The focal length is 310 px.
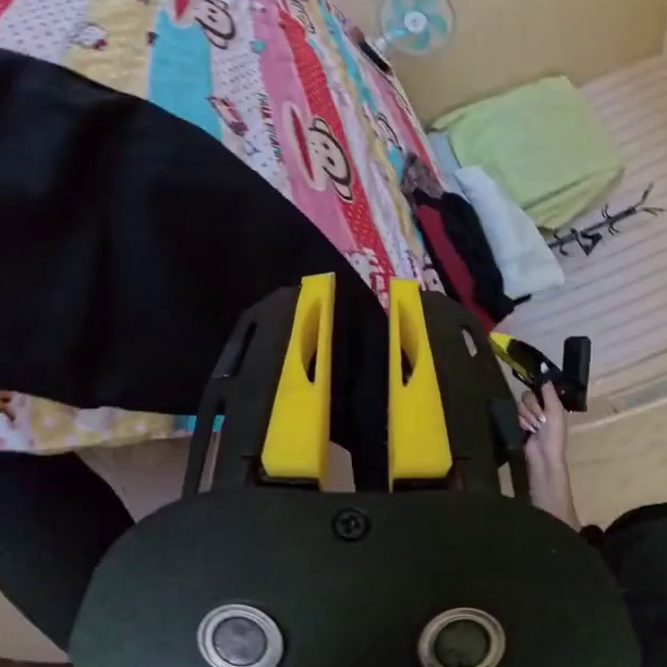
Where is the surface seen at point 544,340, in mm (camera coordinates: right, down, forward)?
(1524, 97, 1919)

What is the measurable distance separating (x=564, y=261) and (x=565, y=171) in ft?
2.091

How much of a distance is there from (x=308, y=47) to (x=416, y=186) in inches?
19.75

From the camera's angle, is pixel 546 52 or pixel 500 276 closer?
pixel 500 276

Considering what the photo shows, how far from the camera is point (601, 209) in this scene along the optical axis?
4.920ft

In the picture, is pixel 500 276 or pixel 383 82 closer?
pixel 500 276

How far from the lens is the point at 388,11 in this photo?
2.763 ft

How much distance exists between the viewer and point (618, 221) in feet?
4.774

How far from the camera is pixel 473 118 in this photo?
1649 mm

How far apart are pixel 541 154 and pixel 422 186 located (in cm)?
148.6

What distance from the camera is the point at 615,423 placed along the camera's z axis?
3.649 feet

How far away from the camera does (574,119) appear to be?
4.280ft

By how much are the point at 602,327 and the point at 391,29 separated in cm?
227.3

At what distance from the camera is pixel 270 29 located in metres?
0.478

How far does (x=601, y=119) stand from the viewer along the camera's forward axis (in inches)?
53.29

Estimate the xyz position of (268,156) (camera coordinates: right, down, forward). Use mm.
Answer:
(-96, -242, 380)

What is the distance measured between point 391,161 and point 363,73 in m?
0.483

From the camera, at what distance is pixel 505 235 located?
0.650m

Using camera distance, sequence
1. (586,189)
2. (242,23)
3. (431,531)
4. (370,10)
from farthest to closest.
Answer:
(586,189), (370,10), (242,23), (431,531)

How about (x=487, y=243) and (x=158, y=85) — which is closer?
(x=158, y=85)

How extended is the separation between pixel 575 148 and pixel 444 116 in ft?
3.169

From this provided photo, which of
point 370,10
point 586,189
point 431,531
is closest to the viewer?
point 431,531

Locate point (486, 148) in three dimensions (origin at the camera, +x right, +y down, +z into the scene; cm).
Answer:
(102.3, -122.3, 165.2)
